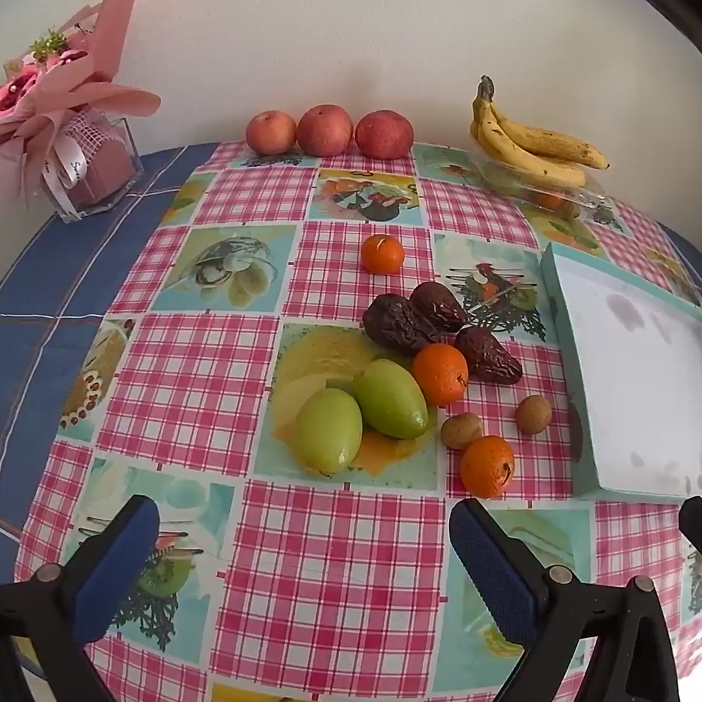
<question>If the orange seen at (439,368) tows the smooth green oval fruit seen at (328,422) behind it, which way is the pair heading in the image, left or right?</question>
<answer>Right</answer>
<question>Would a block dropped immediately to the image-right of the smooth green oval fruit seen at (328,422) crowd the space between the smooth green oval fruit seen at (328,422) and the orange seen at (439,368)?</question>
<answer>Yes</answer>
